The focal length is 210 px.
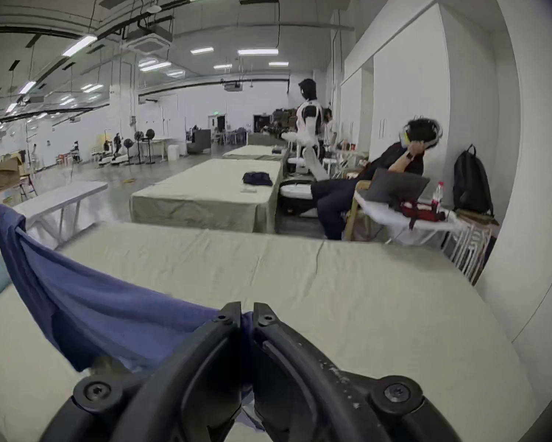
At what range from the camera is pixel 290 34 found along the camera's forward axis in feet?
16.258

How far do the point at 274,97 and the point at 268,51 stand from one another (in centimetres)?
206.5

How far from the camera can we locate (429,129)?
1041 mm

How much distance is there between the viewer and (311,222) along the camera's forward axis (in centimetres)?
221.0

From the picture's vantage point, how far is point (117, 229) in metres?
0.887

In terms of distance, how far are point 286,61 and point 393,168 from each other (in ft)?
24.482

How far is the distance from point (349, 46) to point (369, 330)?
21.497 ft

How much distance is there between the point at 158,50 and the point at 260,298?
594.8 centimetres

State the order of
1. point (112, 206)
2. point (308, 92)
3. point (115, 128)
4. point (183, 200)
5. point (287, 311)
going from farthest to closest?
point (115, 128), point (112, 206), point (308, 92), point (183, 200), point (287, 311)

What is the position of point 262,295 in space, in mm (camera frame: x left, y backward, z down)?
(40, -620, 231)

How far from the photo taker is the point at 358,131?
11.099 feet

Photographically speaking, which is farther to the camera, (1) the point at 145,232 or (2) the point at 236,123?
(2) the point at 236,123

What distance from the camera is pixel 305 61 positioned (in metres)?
6.191

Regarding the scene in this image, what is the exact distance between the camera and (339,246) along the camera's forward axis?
0.914 meters

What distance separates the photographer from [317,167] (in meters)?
2.229

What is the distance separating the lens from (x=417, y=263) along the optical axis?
0.799 metres

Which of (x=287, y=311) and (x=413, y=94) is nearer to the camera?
(x=287, y=311)

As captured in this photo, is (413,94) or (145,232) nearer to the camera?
(145,232)

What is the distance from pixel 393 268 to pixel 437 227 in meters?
0.350

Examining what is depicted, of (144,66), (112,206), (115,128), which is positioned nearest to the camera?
(112,206)

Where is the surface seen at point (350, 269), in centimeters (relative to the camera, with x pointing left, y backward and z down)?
(-29.2, -76.7, 18.5)

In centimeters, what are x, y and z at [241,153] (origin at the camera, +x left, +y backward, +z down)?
(65.5, -388.4, -131.7)

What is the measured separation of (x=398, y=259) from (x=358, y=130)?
10.557 feet
